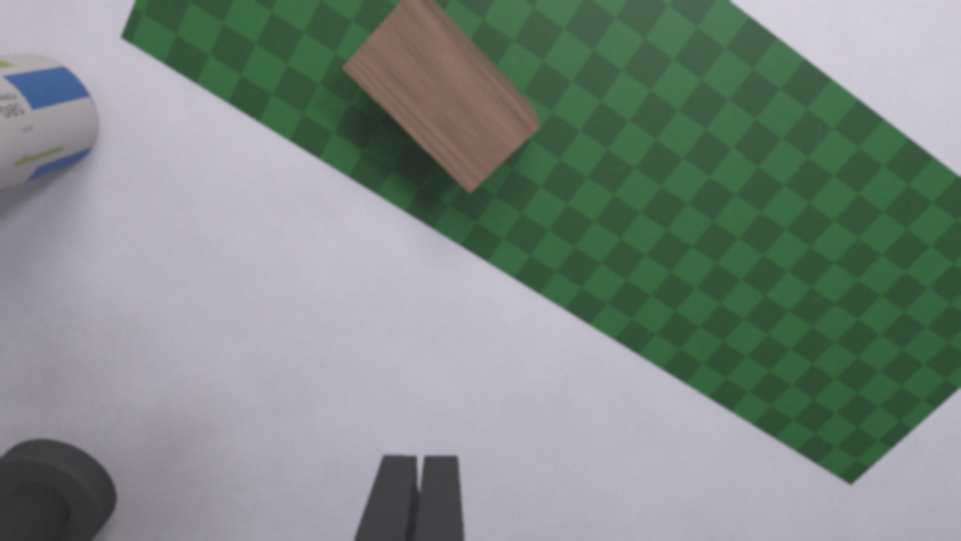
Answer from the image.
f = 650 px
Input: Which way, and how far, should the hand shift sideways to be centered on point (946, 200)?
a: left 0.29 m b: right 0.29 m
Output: b
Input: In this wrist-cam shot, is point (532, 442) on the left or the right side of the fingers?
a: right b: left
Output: a
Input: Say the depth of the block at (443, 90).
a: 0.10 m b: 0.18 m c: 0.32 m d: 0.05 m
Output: c
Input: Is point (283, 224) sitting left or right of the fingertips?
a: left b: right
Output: a
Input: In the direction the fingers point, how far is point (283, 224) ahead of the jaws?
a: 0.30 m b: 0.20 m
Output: a
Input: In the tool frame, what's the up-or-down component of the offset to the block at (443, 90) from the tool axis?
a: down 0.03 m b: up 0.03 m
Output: b
